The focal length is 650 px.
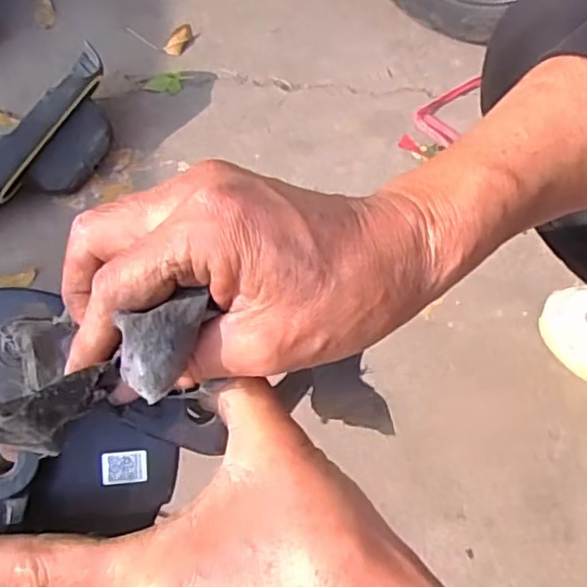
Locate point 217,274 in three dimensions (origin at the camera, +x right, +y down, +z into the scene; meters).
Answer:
(-0.026, -0.006, 0.215)

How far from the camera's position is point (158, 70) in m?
0.84

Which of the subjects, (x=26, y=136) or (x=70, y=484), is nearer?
(x=70, y=484)

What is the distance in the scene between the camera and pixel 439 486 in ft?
2.06

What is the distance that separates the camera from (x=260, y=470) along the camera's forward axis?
0.737ft

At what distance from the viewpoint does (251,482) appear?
0.736 feet

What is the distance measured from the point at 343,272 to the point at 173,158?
2.005 ft

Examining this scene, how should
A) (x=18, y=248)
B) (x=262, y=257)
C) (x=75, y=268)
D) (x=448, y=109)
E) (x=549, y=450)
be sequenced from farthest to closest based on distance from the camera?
(x=448, y=109), (x=18, y=248), (x=549, y=450), (x=75, y=268), (x=262, y=257)

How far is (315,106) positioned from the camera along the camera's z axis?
827 mm

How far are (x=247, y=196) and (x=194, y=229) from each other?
2.2 cm

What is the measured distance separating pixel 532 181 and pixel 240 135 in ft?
1.93

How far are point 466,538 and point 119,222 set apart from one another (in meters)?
0.50

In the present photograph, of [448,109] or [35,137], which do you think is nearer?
[35,137]

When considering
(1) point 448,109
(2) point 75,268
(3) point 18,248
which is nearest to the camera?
(2) point 75,268

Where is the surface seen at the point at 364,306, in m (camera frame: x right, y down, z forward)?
(0.024, 0.005, 0.229)

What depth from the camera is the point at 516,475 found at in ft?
2.08

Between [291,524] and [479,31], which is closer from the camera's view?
[291,524]

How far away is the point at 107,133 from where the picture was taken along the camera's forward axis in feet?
2.46

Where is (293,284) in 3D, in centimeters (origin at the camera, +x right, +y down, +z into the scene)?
(0.0, -0.3, 21.8)

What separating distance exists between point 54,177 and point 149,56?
22.6 centimetres

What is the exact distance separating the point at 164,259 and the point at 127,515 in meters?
0.11

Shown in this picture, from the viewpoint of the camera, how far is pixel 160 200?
231 mm

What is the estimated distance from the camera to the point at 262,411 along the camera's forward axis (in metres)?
0.24
